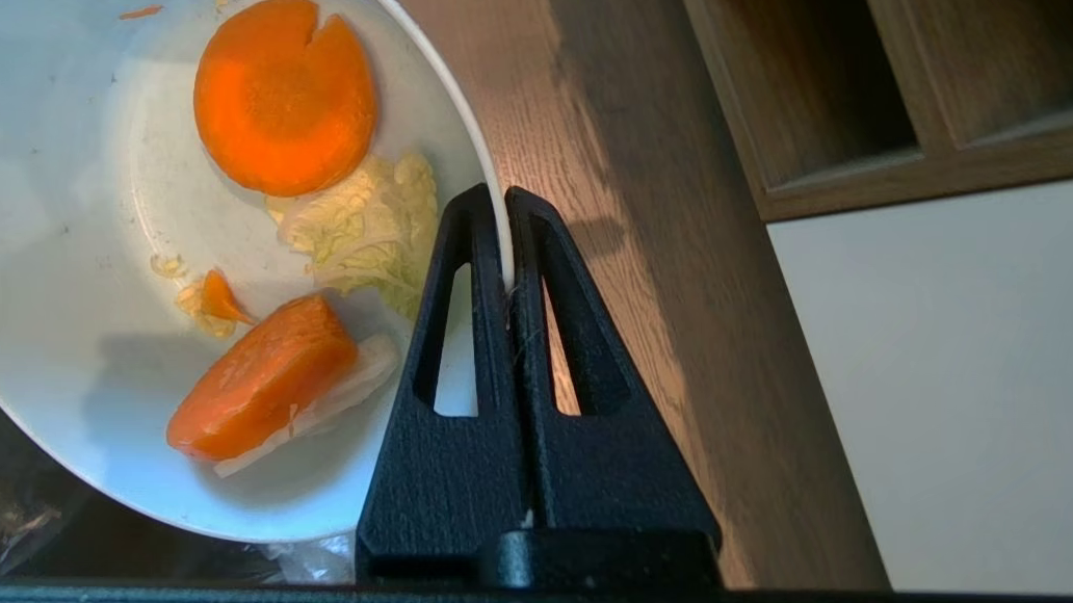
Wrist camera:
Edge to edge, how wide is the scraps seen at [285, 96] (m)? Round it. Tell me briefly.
Close to 0.04 m.
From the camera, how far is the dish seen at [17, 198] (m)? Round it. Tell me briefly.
Maybe 0.14 m.
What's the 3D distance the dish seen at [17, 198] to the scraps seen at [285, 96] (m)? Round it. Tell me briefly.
I get 0.06 m.
